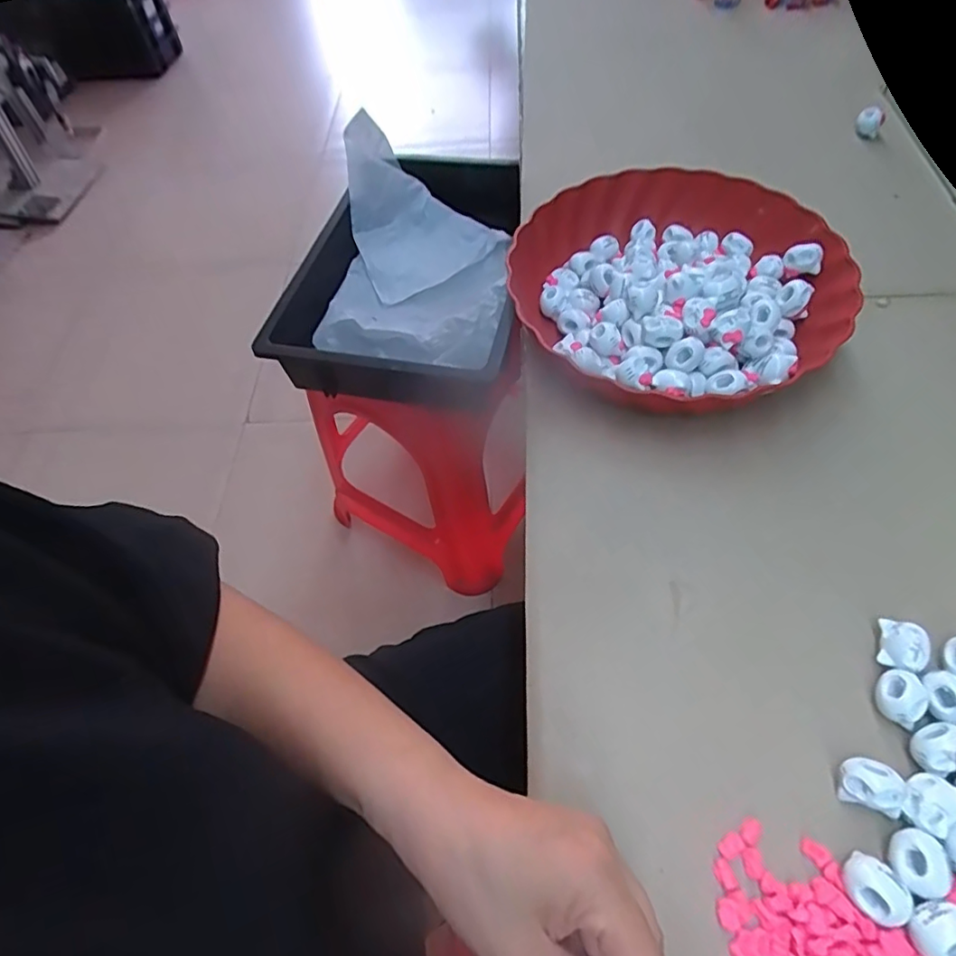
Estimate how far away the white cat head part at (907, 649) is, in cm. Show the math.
Endpoints: (904, 621), (904, 670)
Real size ≈ 2.6 cm
Apparent size = 670 − 621 = 49 px
Focal length ≈ 570 px
Depth = focal length × real size / apparent size = 570 × 2.6 / 49 = 30.2 cm
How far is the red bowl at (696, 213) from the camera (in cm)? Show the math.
Endpoints: (508, 291), (862, 291)
Real size ≈ 27.2 cm
Apparent size = 862 − 508 = 354 px
Depth = focal length × real size / apparent size = 570 × 27.2 / 354 = 43.8 cm
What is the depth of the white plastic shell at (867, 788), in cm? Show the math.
Endpoints: (838, 773), (906, 797)
Real size ≈ 3.5 cm
Apparent size = √((906 − 838)² + (797 − 773)²) = 72 px
Depth = focal length × real size / apparent size = 570 × 3.5 / 72 = 27.7 cm
